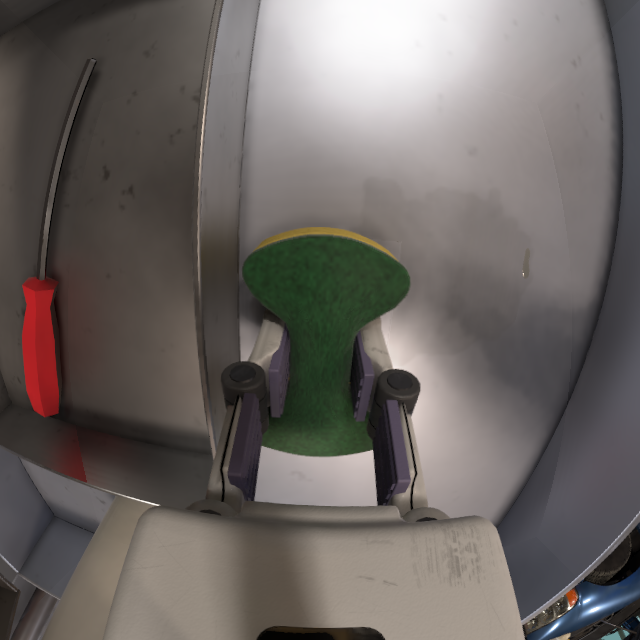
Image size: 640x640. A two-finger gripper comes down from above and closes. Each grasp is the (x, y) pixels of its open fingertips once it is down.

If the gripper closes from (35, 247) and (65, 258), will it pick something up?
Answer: Yes

